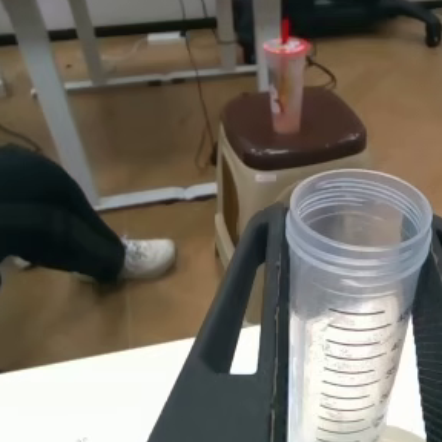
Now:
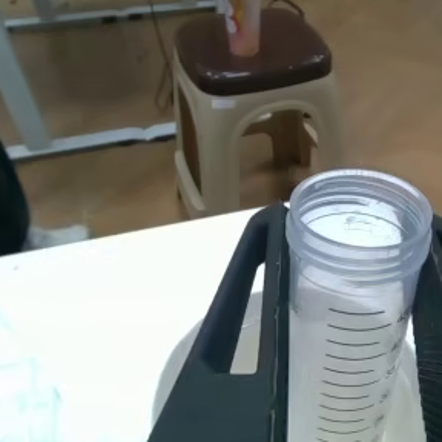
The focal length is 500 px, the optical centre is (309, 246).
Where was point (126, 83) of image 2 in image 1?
[169, 144]
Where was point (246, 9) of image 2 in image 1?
[289, 93]
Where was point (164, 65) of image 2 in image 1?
[205, 126]
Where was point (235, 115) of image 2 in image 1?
[276, 188]
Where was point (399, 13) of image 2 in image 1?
[427, 78]
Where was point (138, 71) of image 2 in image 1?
[181, 132]
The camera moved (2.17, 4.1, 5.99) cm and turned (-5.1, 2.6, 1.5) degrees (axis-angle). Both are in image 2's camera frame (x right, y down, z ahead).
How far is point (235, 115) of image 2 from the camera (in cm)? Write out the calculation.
Same point in image 1: (276, 188)
Lens distortion: small
Without the rotation = (276, 188) rotated by (5.1, -2.6, -1.5) degrees = (250, 143)
Parallax in y = 143 − 115 = 28 px
Pixels from centre = 143 − 246 = -103 px
Depth = (focal length × move down − pixels from centre × move ahead) / parallax = (500 × 4.1 − (-103) × 5.99) / 28 = (2050 − (-616.97)) / 28 = 2666.97 / 28 = 95.2 cm
